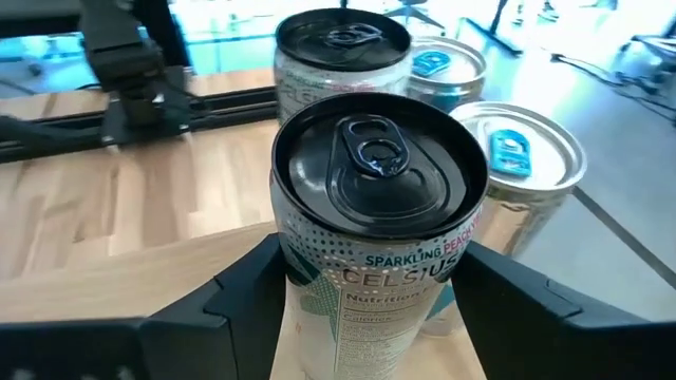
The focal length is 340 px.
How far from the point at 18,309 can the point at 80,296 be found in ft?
0.11

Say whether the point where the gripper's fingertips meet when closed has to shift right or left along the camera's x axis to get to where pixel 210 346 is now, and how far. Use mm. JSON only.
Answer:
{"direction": "left", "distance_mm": 31}

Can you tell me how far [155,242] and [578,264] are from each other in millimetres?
1631

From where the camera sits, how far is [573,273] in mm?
1423

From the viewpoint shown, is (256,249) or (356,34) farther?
(356,34)

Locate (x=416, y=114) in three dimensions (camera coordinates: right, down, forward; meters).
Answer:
(0.020, -0.021, 0.097)

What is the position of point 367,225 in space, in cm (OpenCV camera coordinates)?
(0.5, 0.7, 7.2)

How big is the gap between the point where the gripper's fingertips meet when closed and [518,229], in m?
0.06

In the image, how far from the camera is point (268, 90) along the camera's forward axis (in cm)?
62.7

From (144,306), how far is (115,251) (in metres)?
0.24

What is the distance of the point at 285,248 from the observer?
88 millimetres

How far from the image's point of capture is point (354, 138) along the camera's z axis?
8.6 centimetres

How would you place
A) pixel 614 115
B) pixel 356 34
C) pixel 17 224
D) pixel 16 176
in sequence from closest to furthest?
1. pixel 356 34
2. pixel 17 224
3. pixel 16 176
4. pixel 614 115

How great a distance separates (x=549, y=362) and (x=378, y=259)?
36 mm

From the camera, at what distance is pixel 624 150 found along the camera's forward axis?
6.587 ft

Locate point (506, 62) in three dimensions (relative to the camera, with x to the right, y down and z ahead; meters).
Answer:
(1.275, -1.003, 2.679)

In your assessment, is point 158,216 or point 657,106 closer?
point 158,216

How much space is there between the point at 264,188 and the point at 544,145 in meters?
0.40

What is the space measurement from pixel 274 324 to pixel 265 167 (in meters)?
0.44

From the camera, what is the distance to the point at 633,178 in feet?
6.07

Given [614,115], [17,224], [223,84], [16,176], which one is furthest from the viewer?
[614,115]

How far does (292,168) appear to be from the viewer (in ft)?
0.27

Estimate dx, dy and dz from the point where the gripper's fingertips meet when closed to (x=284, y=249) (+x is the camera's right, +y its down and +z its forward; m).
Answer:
(-0.026, -0.003, -0.020)

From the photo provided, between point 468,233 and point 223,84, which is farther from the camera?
point 223,84

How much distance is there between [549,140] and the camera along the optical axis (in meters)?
0.13

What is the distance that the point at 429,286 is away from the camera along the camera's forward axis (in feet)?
0.28

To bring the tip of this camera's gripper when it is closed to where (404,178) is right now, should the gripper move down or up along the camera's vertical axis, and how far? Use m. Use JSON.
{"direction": "up", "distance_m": 0.021}
